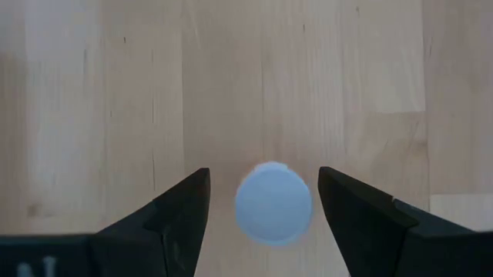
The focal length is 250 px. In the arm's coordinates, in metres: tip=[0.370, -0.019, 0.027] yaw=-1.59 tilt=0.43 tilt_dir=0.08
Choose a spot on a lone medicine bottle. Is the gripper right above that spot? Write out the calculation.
Lone medicine bottle: pixel (273, 203)
Spot straight below the gripper: (271, 180)
Error right in the picture: about -0.001 m
Error up in the picture: about -0.005 m
Picture right, in the arm's axes = (cos(yaw), sin(yaw)) = (cos(-1.59), sin(-1.59)) = (-0.019, -1.000)
Picture up, in the arm's axes = (-sin(yaw), cos(yaw)) = (1.000, -0.019)
Move = error right * picture right + error up * picture up = -0.001 * (-0.019, -1.000) + (-0.005) * (1.000, -0.019) = (-0.005, 0.001) m
New position = tip + move = (0.370, -0.019) + (-0.005, 0.001) = (0.365, -0.018) m
Distance to move = sqrt((-0.005)^2 + 0.001^2) = 0.005 m
Lined up (within 0.02 m)? 0.005 < 0.02, so yes
